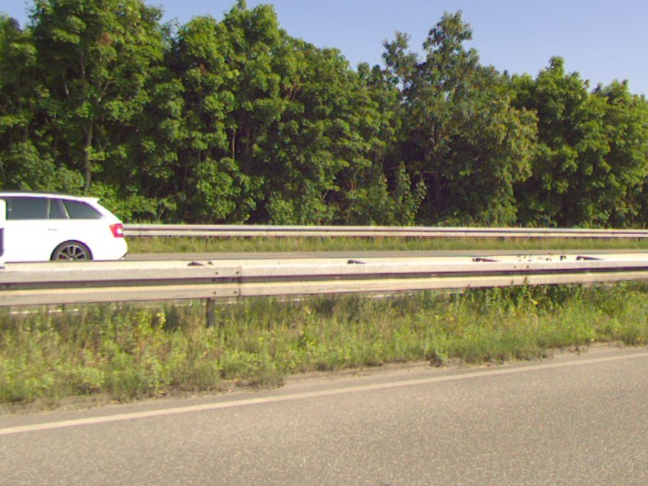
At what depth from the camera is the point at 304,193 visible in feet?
93.5

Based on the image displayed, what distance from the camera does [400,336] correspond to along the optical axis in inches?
310

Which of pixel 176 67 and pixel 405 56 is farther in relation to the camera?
pixel 405 56

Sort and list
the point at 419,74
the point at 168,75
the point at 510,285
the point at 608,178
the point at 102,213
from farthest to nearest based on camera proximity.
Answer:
the point at 608,178
the point at 419,74
the point at 168,75
the point at 102,213
the point at 510,285

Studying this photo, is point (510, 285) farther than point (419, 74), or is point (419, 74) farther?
point (419, 74)

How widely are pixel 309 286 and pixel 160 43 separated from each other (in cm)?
2023

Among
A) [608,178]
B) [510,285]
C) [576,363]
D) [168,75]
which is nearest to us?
[576,363]

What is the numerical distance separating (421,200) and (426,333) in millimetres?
26264

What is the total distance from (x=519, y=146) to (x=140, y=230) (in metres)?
22.2

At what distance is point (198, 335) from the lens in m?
6.99

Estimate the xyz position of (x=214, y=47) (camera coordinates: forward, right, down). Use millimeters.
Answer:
(26098, -3822, -6608)

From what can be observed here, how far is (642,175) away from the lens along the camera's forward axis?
39.0 m

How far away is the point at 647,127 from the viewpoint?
35.5 meters

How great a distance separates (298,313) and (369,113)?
2433cm

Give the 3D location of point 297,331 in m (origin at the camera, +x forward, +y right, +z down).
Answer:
(7.44, -0.26, 0.83)

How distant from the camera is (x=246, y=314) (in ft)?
26.3

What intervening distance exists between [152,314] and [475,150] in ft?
92.3

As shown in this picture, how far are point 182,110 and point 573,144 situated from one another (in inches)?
696

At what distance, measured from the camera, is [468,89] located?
33743mm

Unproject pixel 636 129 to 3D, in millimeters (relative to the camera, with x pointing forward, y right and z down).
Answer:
(35442, 15004, -5224)

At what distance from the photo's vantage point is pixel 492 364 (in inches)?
288

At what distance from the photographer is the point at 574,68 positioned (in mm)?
35568

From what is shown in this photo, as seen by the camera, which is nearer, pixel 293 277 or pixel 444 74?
pixel 293 277
